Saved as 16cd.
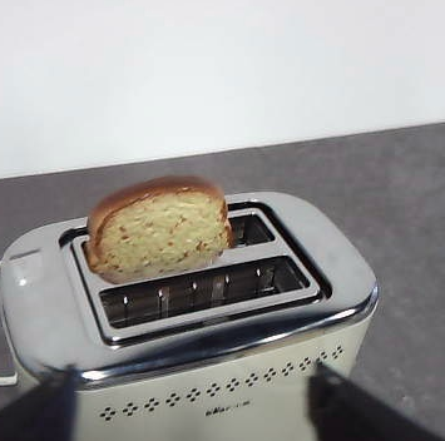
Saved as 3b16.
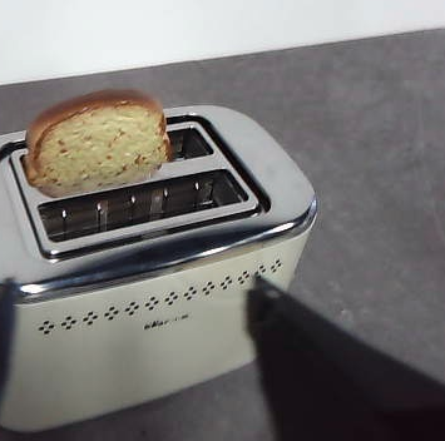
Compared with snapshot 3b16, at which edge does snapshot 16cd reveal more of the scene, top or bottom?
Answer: top
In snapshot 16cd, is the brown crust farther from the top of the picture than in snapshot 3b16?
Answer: yes
